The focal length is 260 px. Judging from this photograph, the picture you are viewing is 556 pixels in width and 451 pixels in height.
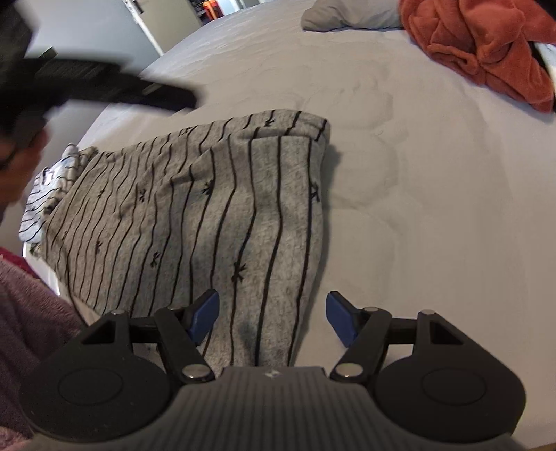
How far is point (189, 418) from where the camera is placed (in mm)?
40

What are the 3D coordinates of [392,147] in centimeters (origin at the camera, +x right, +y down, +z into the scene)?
(12.9, -9.7, 25.8)

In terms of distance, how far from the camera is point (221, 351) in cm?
19.5

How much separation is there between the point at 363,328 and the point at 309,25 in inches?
28.90

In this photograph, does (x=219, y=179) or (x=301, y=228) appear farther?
(x=219, y=179)

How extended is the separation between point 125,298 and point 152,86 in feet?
0.76

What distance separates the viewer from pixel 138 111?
0.61 metres

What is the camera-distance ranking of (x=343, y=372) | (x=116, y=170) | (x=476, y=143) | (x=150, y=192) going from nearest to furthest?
(x=343, y=372), (x=476, y=143), (x=150, y=192), (x=116, y=170)

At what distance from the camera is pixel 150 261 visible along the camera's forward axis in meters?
0.27

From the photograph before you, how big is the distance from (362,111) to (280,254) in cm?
22.7

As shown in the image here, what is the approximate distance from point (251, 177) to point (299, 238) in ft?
0.26

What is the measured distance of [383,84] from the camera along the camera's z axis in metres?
0.32

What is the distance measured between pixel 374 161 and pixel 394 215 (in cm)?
7.3

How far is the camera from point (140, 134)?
1.650 ft

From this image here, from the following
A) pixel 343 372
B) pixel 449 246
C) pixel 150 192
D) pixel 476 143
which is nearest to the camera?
pixel 343 372

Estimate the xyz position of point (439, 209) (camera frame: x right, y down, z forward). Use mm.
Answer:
(146, -23, 201)

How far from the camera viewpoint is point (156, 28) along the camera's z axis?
5.240ft

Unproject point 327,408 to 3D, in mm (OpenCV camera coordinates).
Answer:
(10, 35, 43)

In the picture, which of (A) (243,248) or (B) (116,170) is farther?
(B) (116,170)

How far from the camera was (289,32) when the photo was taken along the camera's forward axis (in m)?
0.57

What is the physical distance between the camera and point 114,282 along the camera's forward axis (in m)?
0.27

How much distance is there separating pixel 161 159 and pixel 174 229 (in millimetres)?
121
